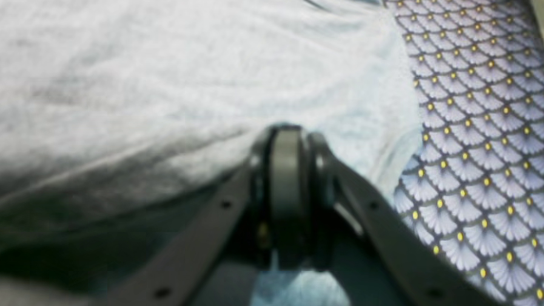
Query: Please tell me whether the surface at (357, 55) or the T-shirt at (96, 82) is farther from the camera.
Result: Depth comparison of the surface at (357, 55) and the T-shirt at (96, 82): the farther is the surface at (357, 55).
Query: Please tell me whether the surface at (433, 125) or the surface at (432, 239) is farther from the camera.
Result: Depth comparison of the surface at (433, 125) and the surface at (432, 239): the farther is the surface at (433, 125).
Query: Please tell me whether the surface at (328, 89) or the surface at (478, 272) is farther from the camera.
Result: Depth comparison of the surface at (328, 89) and the surface at (478, 272): the farther is the surface at (328, 89).
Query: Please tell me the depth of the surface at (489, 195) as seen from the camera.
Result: The surface at (489, 195) sits 0.253 m from the camera.
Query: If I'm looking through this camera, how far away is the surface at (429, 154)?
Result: The depth at the surface at (429, 154) is 0.266 m.
